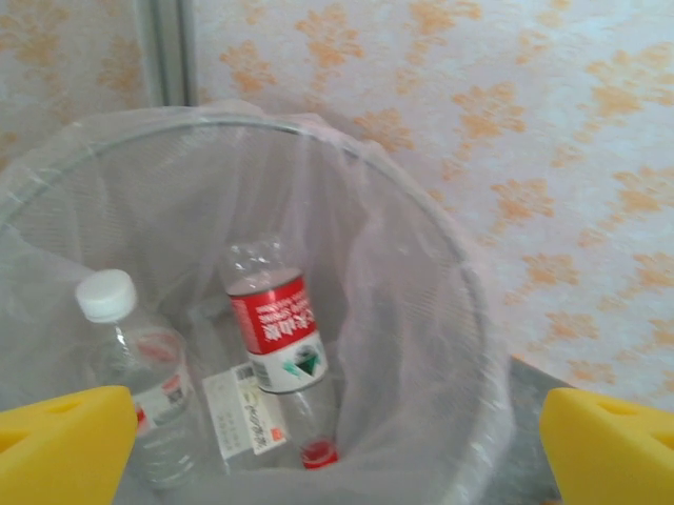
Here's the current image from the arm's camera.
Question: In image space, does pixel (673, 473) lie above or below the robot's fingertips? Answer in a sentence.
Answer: Pixel (673, 473) appears below the robot's fingertips in the picture.

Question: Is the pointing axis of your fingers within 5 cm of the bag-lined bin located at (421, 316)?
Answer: No

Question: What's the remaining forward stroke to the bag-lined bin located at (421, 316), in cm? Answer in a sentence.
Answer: The gripper's remaining advance to be level with the bag-lined bin located at (421, 316) is 15.1 cm.

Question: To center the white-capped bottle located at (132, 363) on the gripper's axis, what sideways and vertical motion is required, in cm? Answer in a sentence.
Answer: Move the gripper 13.7 cm to the left and 11.4 cm down.

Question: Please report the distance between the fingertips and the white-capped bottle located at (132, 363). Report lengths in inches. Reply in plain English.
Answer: Straight-line range from the fingertips to the white-capped bottle located at (132, 363): 9.0 in.

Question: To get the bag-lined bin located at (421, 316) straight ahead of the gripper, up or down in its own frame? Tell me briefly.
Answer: The gripper should go down.

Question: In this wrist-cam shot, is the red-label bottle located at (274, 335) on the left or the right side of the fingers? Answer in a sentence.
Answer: To line up with the red-label bottle located at (274, 335), the gripper must shift left.

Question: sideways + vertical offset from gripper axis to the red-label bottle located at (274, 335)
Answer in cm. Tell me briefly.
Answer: It's 5.0 cm to the left and 13.1 cm down.

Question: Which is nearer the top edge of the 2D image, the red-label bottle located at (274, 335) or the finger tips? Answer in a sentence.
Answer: The red-label bottle located at (274, 335) is closer to the top edge than the finger tips.

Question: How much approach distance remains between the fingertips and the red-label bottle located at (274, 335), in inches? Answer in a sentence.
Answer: For the fingertips to be even with the red-label bottle located at (274, 335), the arm must advance 7.9 in.

